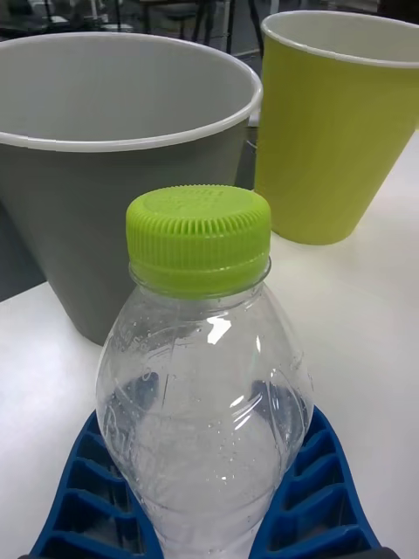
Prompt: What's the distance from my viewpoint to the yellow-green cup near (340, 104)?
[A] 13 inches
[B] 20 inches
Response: [A]

